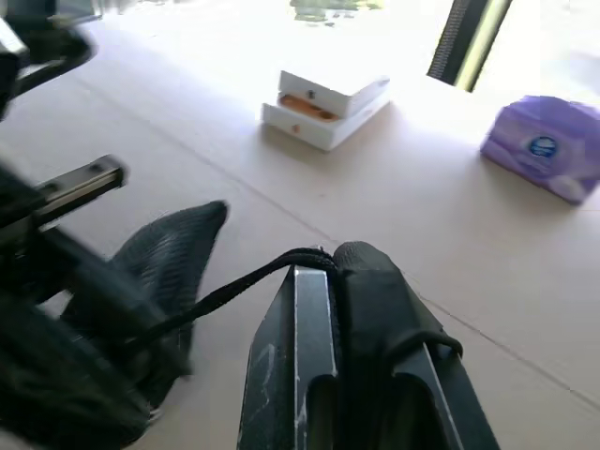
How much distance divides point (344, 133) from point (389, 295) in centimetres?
35.3

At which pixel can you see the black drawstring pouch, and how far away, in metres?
(170,254), 0.191 metres

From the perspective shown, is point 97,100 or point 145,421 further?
point 97,100

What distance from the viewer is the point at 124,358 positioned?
123mm

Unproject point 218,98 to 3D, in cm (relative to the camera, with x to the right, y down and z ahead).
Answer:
(-8.9, -14.7, 43.0)

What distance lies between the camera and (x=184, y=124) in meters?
0.391

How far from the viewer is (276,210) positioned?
31.8 centimetres

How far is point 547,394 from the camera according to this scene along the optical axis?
0.749 feet

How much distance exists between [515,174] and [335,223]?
22.0 cm

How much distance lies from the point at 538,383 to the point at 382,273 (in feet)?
0.751

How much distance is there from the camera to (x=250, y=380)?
0.199 ft

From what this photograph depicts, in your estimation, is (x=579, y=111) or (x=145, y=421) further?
(x=579, y=111)

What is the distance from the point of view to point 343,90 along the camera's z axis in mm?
383

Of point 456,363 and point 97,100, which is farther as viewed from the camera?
point 97,100

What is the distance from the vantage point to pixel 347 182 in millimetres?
354

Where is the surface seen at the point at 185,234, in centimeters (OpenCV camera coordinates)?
(-6.1, 0.5, 20.4)

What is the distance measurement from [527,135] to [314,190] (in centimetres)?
22.0

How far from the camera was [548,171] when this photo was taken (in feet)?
1.189
